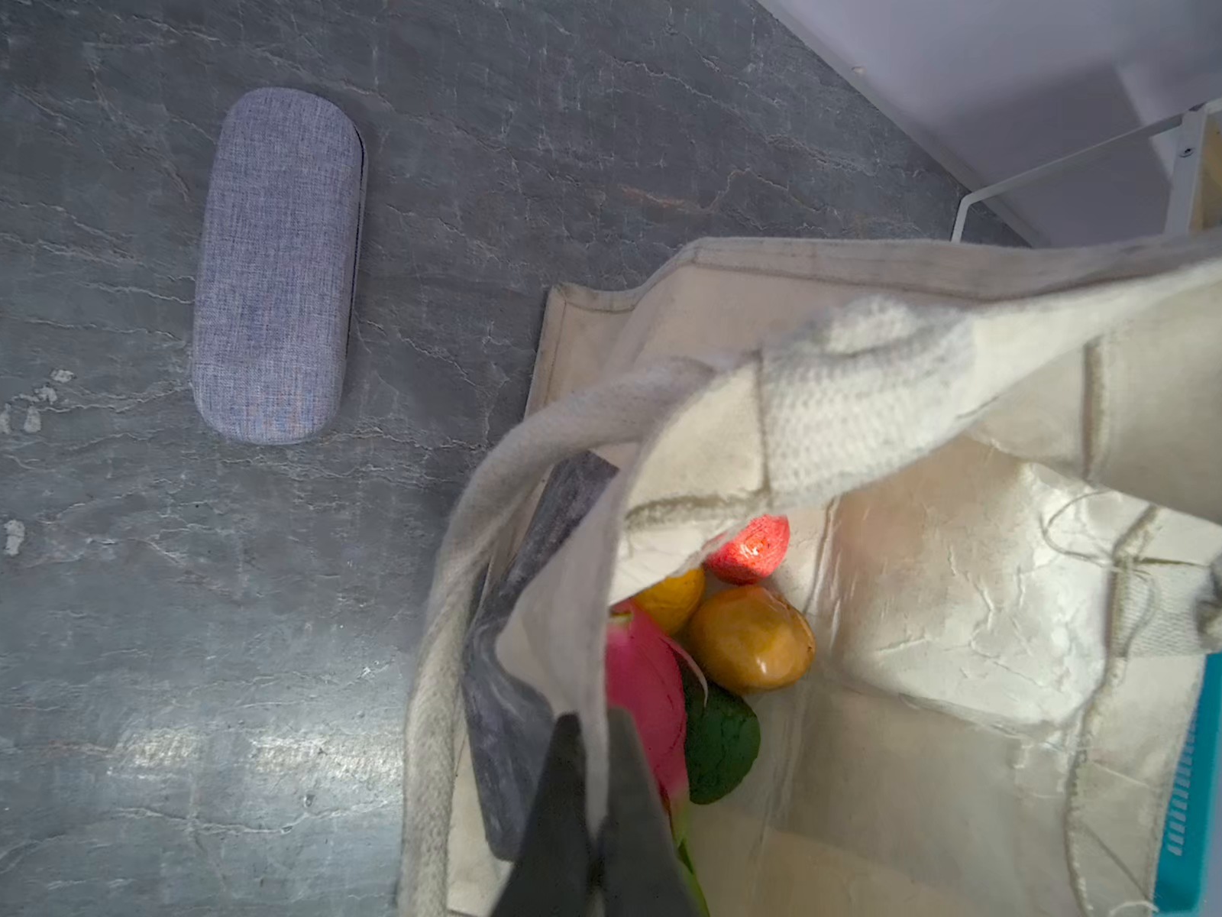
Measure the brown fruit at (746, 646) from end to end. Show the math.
Actual size ≈ 5.3 cm
Opposite edges: (718, 683), (782, 600)
Size in pixels = sqrt((782 - 718)^2 + (683 - 600)^2) = 105 px
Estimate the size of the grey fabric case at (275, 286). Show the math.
Actual size ≈ 15.9 cm
Opposite edges: (257, 442), (298, 91)
Size in pixels = sqrt((298 - 257)^2 + (442 - 91)^2) = 353 px
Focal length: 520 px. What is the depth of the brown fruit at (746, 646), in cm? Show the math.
Depth = focal length * actual size / size in pixels = 520 * 5.3 / 105 = 26.2 cm
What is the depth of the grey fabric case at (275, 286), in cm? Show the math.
Depth = focal length * actual size / size in pixels = 520 * 15.9 / 353 = 23.4 cm
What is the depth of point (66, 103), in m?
0.23
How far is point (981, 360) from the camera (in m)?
0.08
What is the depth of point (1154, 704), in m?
0.23
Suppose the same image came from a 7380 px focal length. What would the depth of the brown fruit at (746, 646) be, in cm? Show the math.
Depth = focal length * actual size / size in pixels = 7380 * 5.3 / 105 = 372.5 cm
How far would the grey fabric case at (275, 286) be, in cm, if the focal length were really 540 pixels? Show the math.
Depth = focal length * actual size / size in pixels = 540 * 15.9 / 353 = 24.3 cm
